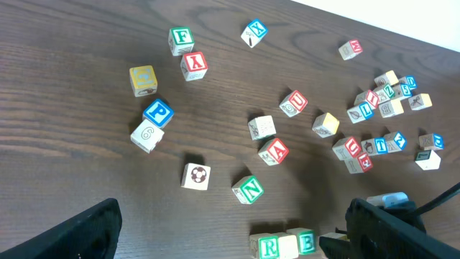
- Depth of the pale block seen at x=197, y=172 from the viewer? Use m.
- Somewhere near 0.305 meters.
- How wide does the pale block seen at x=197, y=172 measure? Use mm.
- Maybe 34 millimeters.
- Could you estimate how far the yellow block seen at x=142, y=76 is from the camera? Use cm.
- Estimated at 31.1 centimeters.
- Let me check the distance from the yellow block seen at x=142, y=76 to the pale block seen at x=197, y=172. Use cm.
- The distance is about 14.7 centimeters.
